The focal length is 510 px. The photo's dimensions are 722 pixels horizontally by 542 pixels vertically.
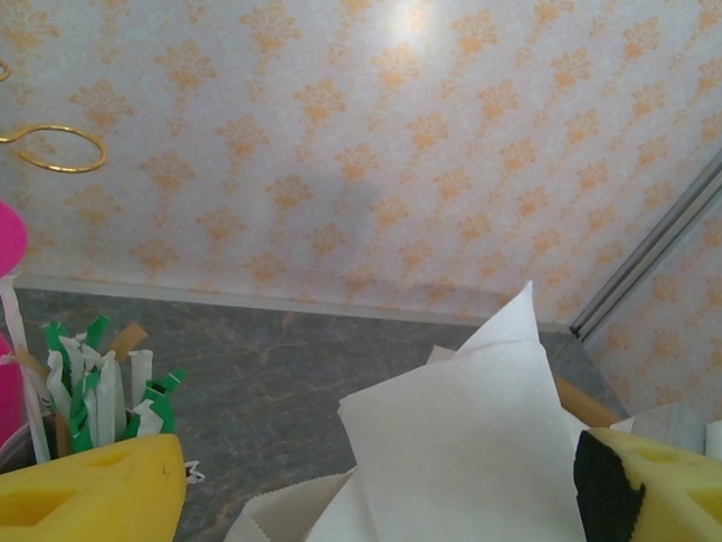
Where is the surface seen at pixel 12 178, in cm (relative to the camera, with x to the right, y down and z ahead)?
(-37.2, -9.8, 54.7)

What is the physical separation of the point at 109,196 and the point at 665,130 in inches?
29.28

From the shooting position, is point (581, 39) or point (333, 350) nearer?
point (581, 39)

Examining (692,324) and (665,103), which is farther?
(692,324)

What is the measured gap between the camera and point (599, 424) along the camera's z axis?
27.95 inches

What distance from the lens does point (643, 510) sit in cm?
6.9

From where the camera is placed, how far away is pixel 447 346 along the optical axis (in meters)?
0.781

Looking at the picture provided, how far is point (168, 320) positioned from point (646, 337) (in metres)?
0.778

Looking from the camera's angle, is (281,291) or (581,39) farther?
(281,291)

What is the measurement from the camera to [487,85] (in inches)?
23.80

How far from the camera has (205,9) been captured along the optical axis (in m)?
0.483

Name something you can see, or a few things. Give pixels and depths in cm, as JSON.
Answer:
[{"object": "wallpaper", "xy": [410, 13], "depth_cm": 52.9}]

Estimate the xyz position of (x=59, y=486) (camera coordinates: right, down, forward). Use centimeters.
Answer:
(-4.3, 3.0, 7.2)

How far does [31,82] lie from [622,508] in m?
0.588

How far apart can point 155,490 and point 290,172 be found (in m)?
0.563

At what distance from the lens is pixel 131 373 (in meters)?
0.339

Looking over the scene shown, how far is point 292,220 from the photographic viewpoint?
2.200 ft

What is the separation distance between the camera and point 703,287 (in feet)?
2.608
